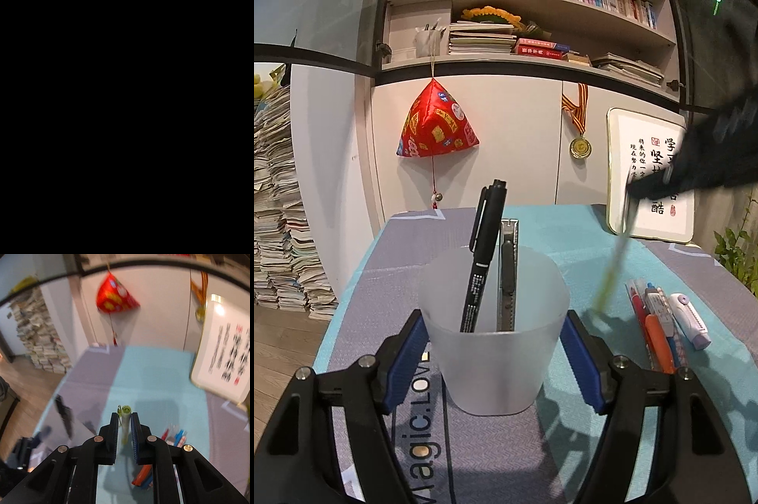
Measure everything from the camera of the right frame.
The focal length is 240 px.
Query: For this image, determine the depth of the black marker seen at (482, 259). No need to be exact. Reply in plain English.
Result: About 13 cm from the camera.
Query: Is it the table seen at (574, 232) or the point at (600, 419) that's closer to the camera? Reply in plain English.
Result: The point at (600, 419) sits closer.
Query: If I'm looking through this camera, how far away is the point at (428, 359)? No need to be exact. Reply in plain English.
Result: Roughly 17 cm.
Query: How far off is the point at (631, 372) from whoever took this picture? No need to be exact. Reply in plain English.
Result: It's 7 cm away.
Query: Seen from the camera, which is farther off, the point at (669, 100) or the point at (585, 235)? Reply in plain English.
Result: It's the point at (669, 100).
